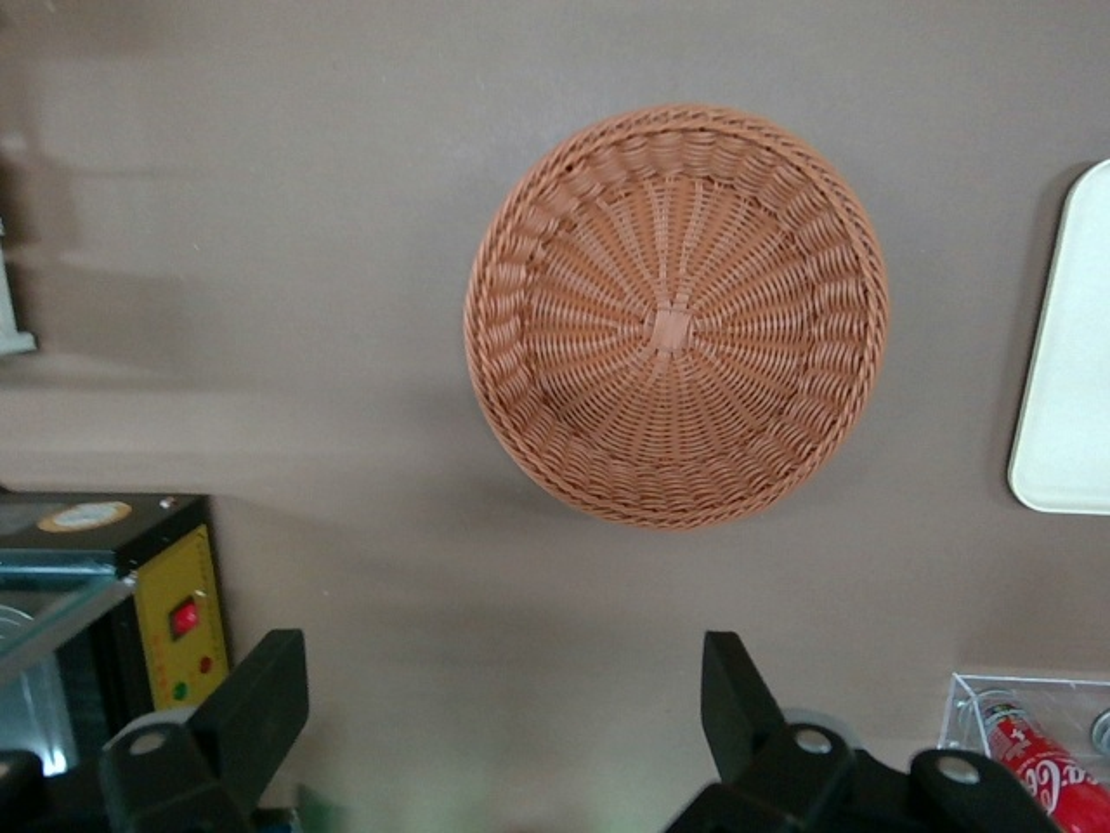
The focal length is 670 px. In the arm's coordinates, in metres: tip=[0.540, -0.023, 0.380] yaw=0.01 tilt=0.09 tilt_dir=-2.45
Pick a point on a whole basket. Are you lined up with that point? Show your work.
Whole basket: pixel (677, 299)
Going straight down, the gripper lands at: (575, 386)
Offset right in the picture ≈ 0.077 m
Offset up in the picture ≈ 0.066 m
Picture right, in the arm's axes = (cos(yaw), sin(yaw)) = (cos(0.01), sin(0.01)) = (1.000, 0.010)
Picture up, in the arm's axes = (-sin(yaw), cos(yaw)) = (-0.010, 1.000)
Move = offset right · picture right + offset up · picture up = 0.077 · (1.000, 0.010) + 0.066 · (-0.010, 1.000) = (0.076, 0.067) m
Target = tip + move = (0.540, -0.023) + (0.076, 0.067) = (0.616, 0.044) m
Distance to move = √(0.076² + 0.067²) = 0.101 m
Lined up (within 0.02 m)? 0.101 ≥ 0.02, so no
